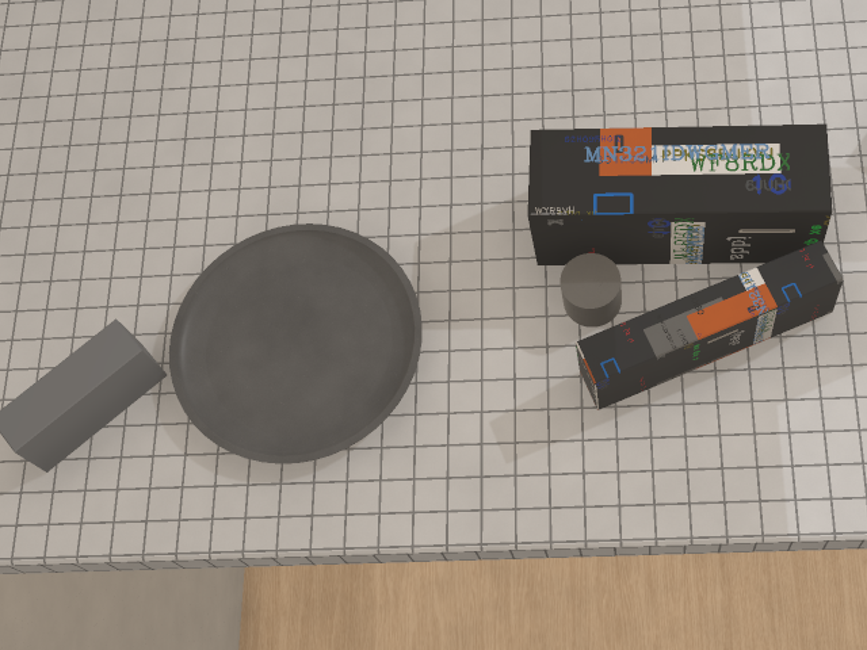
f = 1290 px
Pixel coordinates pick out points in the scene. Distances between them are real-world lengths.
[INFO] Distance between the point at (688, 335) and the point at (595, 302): 6.6 cm
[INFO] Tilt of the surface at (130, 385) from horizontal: 90 degrees
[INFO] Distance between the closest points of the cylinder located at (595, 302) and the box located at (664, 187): 0.6 cm
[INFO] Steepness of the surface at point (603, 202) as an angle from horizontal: 0 degrees
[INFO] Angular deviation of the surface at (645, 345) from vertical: 90 degrees
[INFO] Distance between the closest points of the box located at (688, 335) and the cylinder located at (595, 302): 2.2 cm
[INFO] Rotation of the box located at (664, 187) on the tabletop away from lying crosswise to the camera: 3 degrees
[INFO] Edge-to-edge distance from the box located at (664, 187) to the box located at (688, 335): 0.8 cm
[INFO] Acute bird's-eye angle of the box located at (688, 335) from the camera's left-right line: 21 degrees
